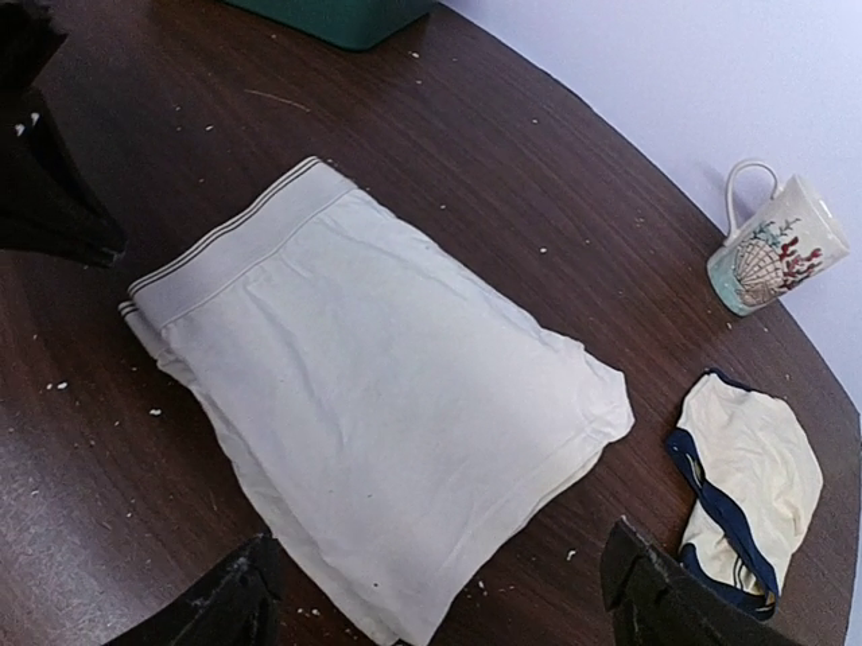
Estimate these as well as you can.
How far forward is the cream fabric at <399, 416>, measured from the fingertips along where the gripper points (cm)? Around 11.3 cm to go.
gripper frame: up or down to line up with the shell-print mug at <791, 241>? It's up.
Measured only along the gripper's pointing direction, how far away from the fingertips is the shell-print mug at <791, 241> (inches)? 10.2 in ahead.
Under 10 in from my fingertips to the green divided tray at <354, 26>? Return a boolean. False
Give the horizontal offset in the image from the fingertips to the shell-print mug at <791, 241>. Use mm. 313 mm to the right or so.
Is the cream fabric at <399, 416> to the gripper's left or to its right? The answer is left.
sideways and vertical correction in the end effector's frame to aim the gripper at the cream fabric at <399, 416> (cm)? Move 2.0 cm to the left and 4.0 cm down.
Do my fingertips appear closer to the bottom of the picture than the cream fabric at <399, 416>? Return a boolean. True.
